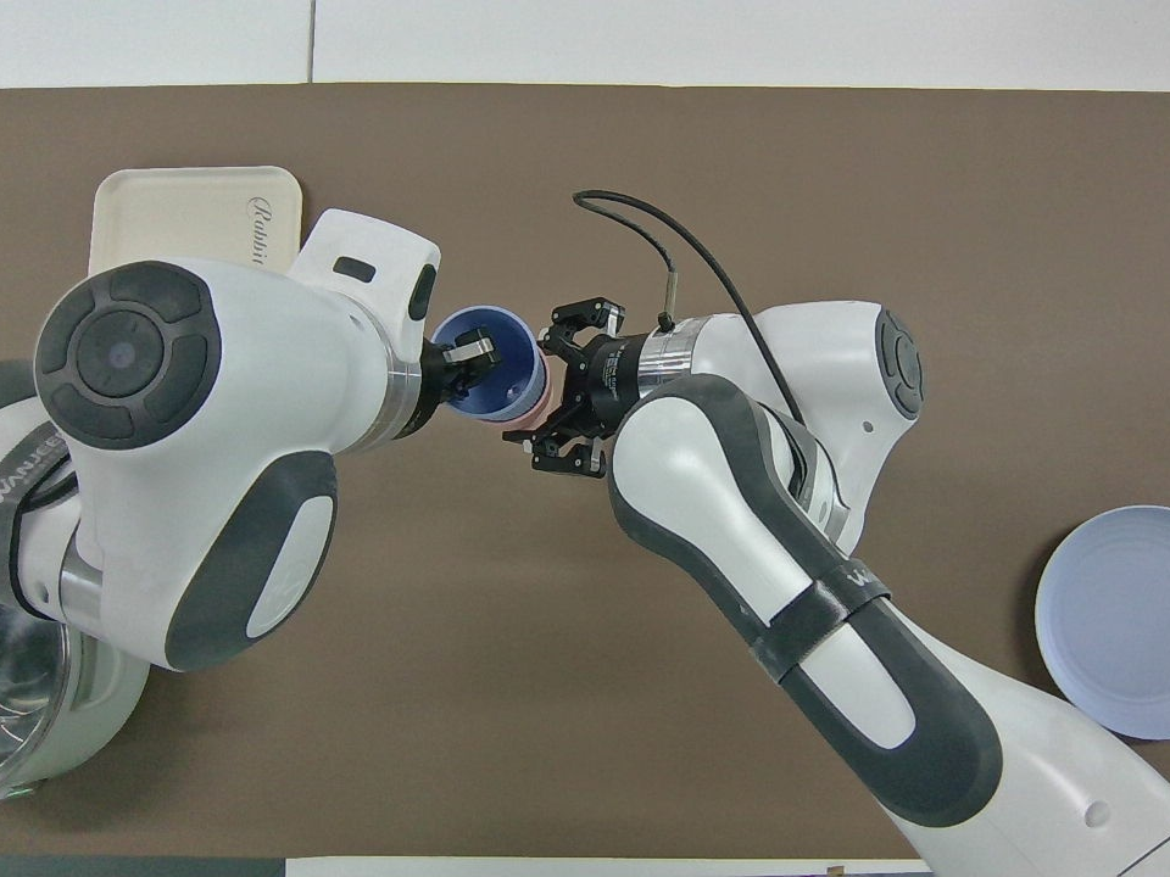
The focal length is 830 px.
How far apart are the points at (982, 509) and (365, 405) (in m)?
0.654
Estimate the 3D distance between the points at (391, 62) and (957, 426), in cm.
71.8
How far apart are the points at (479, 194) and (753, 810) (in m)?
0.688
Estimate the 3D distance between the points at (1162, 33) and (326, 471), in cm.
99.4
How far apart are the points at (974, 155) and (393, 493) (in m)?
0.707
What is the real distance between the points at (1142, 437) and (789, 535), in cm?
63.5
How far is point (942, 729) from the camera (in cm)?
34.3
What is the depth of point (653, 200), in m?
0.871
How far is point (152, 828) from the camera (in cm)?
81.1
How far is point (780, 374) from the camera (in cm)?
50.2
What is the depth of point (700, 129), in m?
0.894
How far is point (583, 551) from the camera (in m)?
0.845
